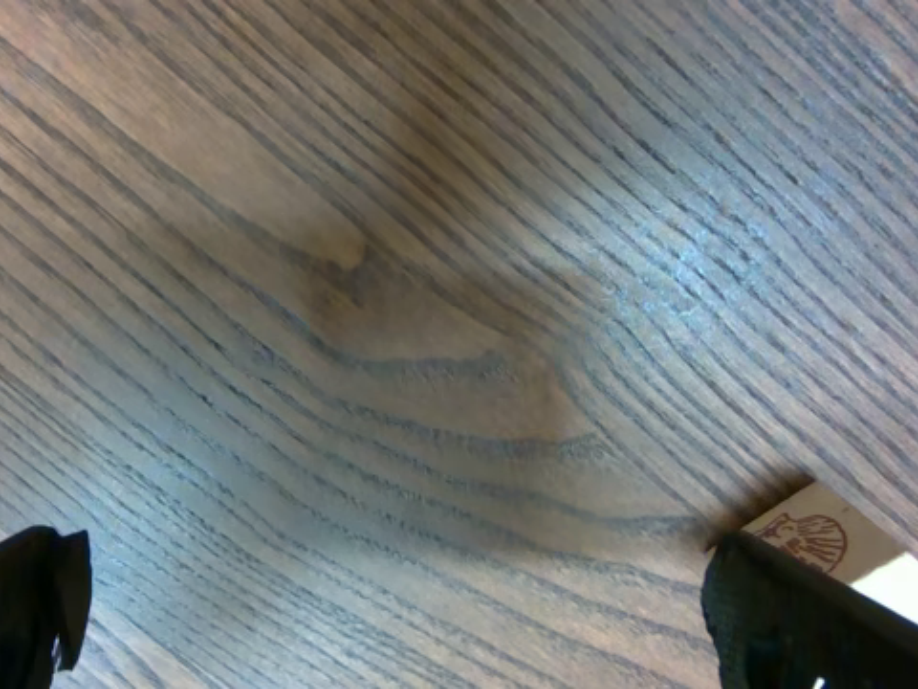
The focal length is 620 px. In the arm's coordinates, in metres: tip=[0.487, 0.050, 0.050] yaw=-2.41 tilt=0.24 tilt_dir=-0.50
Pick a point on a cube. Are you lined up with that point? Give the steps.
Cube: pixel (834, 546)
Where the gripper would land: (388, 438)
Error right in the image ≈ 0.096 m
Error up in the image ≈ -0.015 m
Image right, in the arm's axes = (cos(yaw), sin(yaw)) = (cos(-2.41), sin(-2.41)) = (-0.744, -0.668)
Image up, in the arm's axes = (-sin(yaw), cos(yaw)) = (0.668, -0.744)
Move = error right · image right + error up · image up = 0.096 · (-0.744, -0.668) + (-0.015) · (0.668, -0.744) = (-0.081, -0.053) m
New position = tip + move = (0.487, 0.050) + (-0.081, -0.053) = (0.406, -0.003) m
Length of the move = √((-0.081)² + (-0.053)²) = 0.097 m
Lined up (within 0.02 m)? 0.097 ≥ 0.02, so no
